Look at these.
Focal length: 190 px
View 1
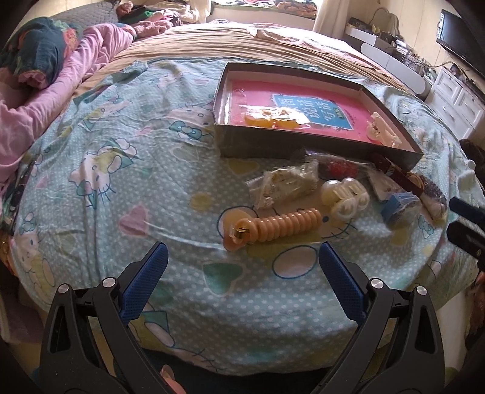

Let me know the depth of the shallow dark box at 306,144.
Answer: about 171 mm
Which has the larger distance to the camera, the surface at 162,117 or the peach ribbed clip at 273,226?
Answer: the surface at 162,117
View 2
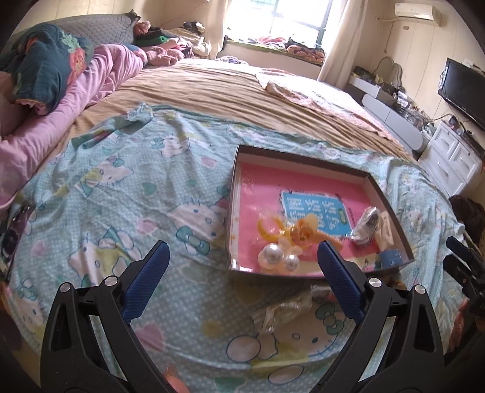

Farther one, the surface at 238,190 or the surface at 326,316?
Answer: the surface at 238,190
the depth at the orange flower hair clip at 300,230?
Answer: about 221 mm
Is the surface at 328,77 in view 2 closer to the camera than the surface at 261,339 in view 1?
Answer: no
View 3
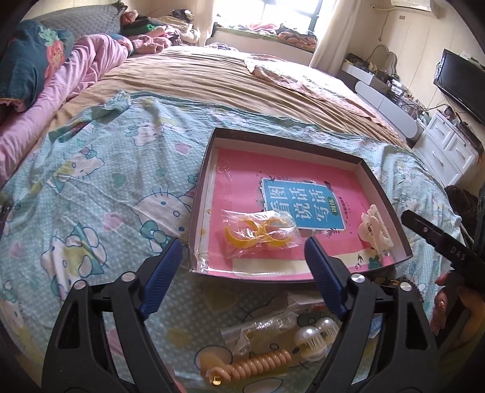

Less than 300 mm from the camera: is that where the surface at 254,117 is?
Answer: no
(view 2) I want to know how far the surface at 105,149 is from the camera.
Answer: about 301 mm
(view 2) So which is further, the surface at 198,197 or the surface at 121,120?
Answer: the surface at 121,120
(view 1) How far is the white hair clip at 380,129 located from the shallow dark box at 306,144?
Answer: about 162 mm
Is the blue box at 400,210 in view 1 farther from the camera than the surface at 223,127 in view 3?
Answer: no
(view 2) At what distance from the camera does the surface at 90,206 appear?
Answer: about 207 mm
